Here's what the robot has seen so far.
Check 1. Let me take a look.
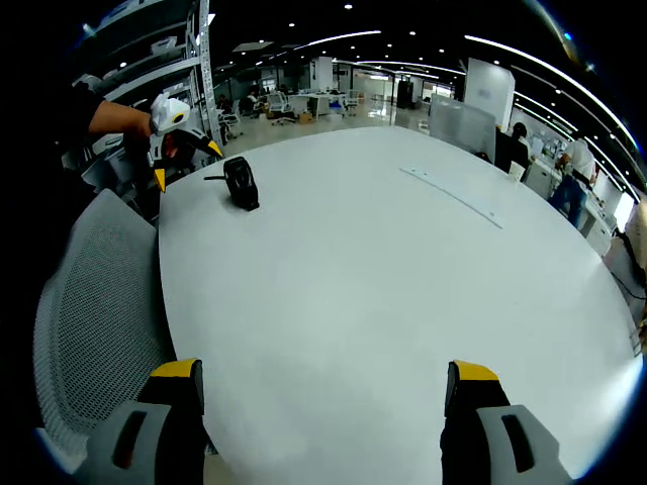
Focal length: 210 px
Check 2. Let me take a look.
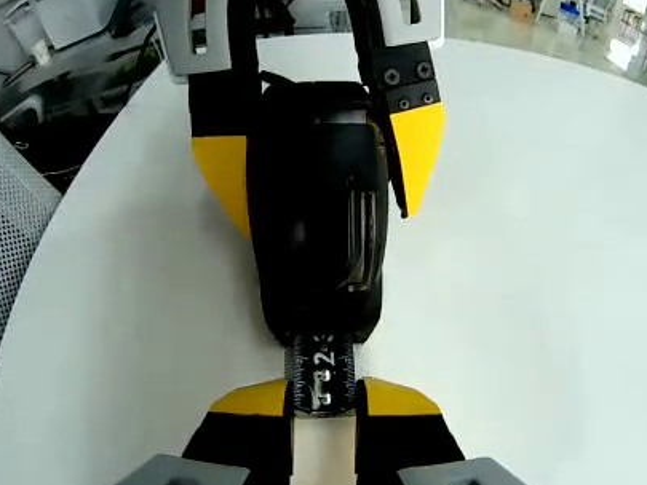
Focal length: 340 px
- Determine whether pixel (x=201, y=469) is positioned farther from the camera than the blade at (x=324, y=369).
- No
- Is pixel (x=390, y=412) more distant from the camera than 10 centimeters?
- No
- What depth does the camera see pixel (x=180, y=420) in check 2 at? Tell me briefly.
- 12.0 centimeters.
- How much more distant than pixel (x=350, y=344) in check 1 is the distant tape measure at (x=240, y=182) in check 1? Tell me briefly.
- Depth difference is 15.6 centimeters.
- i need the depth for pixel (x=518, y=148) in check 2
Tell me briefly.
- Somewhere near 22.0 centimeters.
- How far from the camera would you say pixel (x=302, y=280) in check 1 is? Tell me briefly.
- Roughly 25.6 centimeters.
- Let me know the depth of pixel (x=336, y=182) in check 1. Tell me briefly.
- Depth: 41.5 centimeters.
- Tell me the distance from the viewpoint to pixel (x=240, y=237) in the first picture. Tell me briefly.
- I'd say 31.2 centimeters.
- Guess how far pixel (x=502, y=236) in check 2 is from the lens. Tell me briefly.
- Roughly 16.9 centimeters.
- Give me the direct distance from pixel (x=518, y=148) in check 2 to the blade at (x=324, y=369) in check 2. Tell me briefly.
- Roughly 21.4 centimeters in a straight line.
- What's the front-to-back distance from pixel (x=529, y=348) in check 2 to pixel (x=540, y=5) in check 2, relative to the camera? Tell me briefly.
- 249.6 centimeters.
